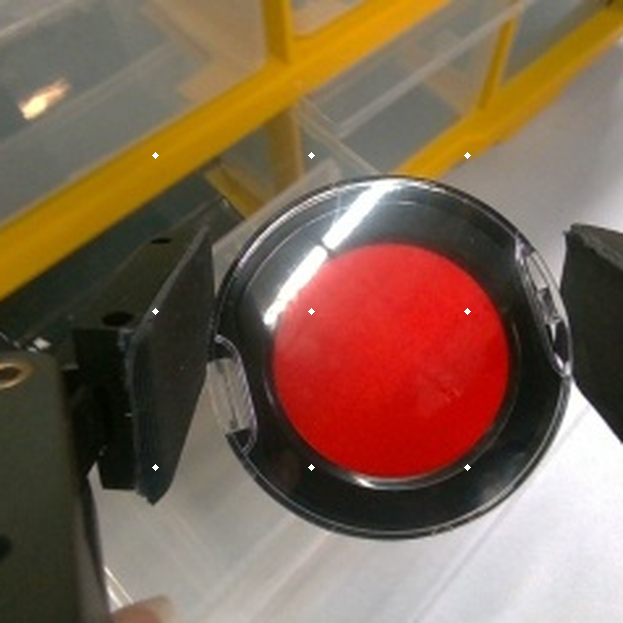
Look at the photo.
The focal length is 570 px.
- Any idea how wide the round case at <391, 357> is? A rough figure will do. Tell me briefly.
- 55 mm wide.
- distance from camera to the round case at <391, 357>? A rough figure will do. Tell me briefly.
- Close to 88 mm.
